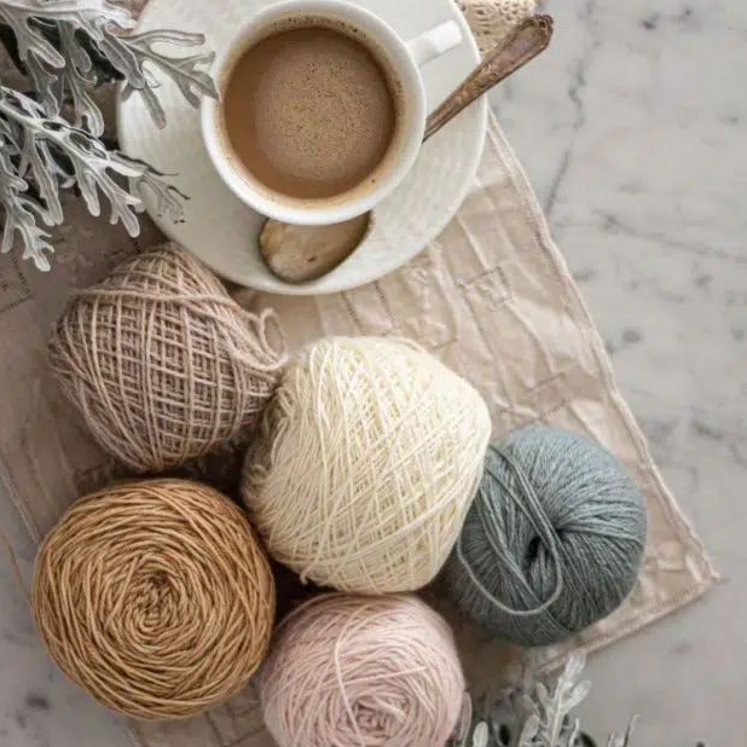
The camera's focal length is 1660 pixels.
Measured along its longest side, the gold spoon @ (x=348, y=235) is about 15.2cm.
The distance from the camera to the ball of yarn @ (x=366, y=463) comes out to 63.8cm.
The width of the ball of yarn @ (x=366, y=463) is 9.9cm.
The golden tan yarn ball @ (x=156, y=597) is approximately 9.5cm in width.
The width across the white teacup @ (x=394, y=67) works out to 8.6cm.
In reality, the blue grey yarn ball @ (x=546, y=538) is 8.5cm wide.
